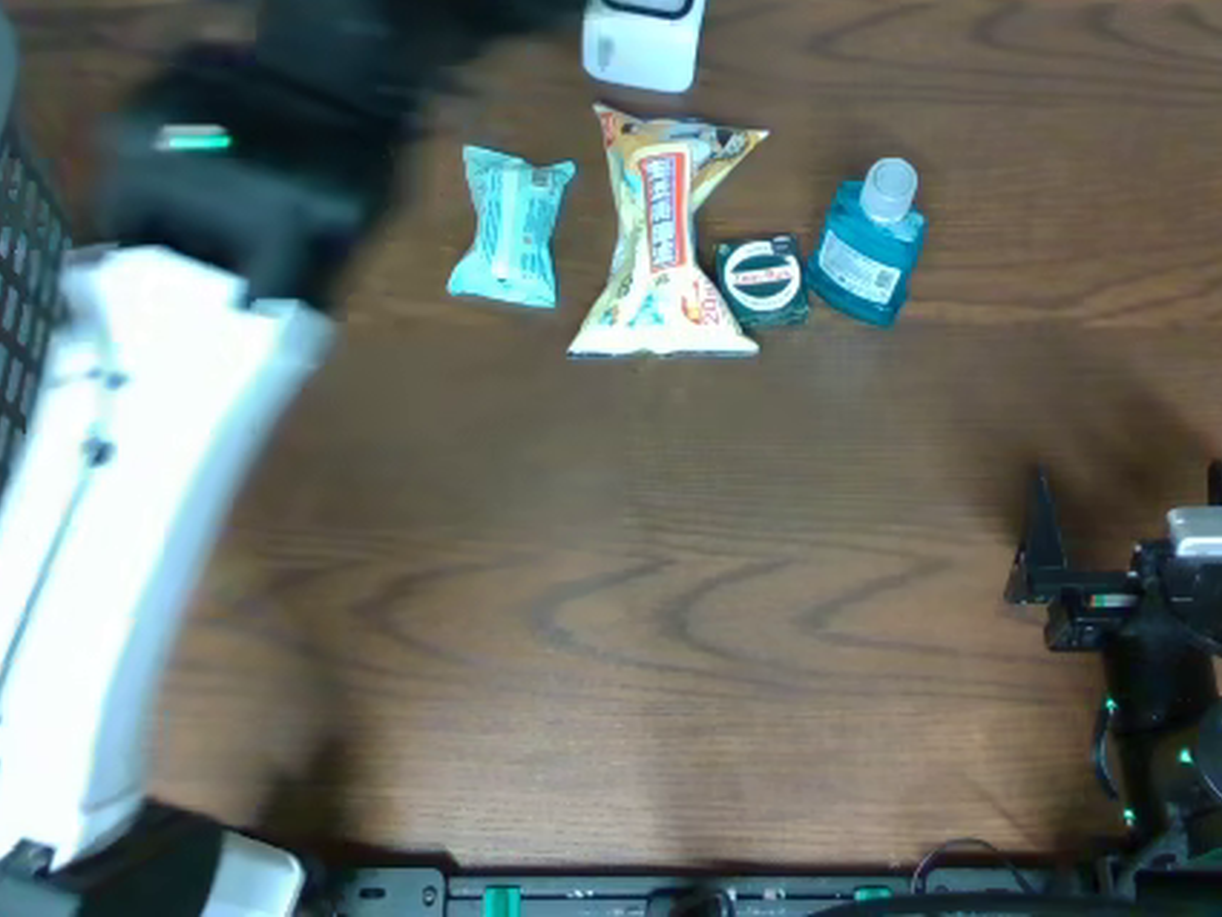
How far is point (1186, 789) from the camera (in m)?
0.617
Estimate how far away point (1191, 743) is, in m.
0.601
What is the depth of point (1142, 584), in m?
0.697
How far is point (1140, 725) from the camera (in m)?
0.683
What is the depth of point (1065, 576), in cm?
70.2
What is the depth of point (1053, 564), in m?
0.706
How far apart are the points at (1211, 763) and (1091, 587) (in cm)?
12.5
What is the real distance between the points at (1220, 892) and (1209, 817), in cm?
6.1
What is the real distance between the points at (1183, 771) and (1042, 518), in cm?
16.1
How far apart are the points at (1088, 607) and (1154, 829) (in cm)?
11.5
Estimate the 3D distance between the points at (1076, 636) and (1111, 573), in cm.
4.6
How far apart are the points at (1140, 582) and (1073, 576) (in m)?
0.034
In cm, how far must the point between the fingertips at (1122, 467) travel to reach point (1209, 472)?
4.8
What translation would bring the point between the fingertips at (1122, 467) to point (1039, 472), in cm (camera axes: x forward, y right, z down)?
-0.8, -5.1, 0.3
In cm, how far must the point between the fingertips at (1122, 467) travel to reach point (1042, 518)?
7.1
